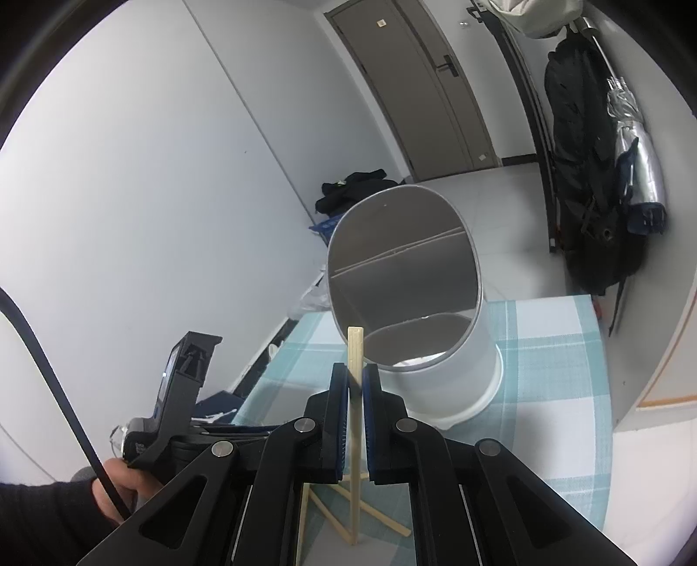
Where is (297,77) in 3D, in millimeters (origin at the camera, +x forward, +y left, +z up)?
(1272, 385, 1468)

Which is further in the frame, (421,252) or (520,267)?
(520,267)

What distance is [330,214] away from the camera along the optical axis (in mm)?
1305

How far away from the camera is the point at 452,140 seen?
6.304ft

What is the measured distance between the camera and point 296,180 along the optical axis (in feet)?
4.239

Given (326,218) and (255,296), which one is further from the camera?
(326,218)

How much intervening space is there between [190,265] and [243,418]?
2.509 feet

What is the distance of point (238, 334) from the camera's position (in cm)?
101.9

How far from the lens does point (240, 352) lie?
1019mm

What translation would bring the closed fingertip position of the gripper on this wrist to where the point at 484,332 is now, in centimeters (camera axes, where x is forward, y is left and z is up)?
(3.2, -8.2, 1.6)

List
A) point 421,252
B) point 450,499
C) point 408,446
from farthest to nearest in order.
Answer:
point 421,252 → point 408,446 → point 450,499

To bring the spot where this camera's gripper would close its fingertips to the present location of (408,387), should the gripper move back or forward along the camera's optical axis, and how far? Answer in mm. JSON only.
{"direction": "forward", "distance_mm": 44}

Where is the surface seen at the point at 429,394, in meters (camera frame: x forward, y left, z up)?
(0.177, -0.051, -0.065)

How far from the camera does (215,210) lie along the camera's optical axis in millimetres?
938

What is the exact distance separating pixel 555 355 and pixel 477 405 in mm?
95

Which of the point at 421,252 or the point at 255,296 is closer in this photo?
the point at 421,252

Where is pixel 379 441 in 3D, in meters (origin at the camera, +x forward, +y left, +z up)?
(0.072, -0.007, -0.041)

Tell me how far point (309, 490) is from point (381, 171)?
1.709 m

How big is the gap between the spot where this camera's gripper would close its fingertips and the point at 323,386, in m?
0.204

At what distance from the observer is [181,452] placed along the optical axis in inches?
5.05

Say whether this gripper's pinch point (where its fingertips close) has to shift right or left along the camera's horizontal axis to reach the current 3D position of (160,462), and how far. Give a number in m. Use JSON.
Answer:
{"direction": "left", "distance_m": 0.130}

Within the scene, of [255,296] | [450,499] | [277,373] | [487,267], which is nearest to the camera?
[450,499]

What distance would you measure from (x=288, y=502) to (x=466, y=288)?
15.6cm

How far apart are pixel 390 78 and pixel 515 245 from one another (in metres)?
1.873

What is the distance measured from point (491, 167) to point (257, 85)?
1930 millimetres

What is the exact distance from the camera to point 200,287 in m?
0.892

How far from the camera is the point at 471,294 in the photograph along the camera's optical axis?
15.8cm
